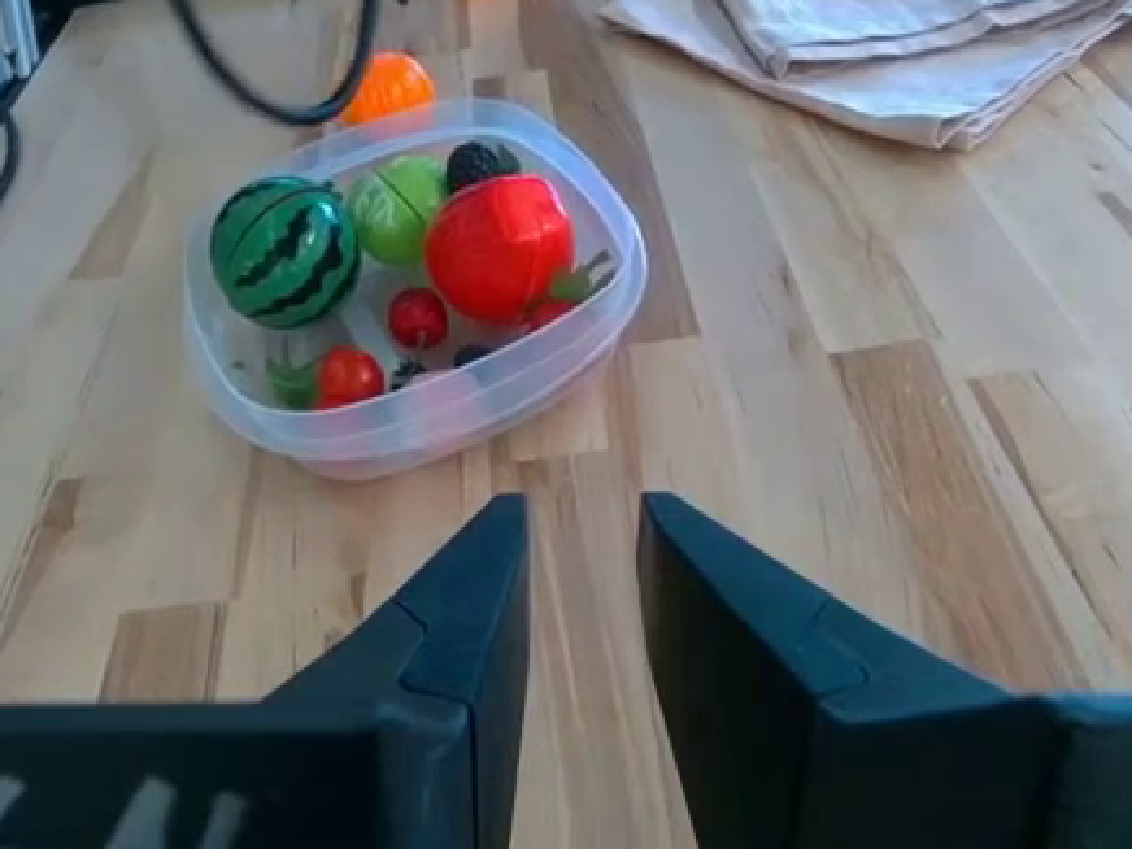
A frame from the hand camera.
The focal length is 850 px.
If columns are counted from the image's right edge, is the striped melon's column number minus the dark berry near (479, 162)'s positive or negative?

Positive.

Pushing the striped melon from its left side in the image, would it travel toward the middle or the edge of the photo?

The middle.

If an editor dragged the two together until they overlapped, respecting occlusion by depth, which of the tupperware or the orange near (398, 86) would stay fully visible?

The tupperware.

With x growing to the right, is centre_x minus the tupperware's x less than zero?

No.

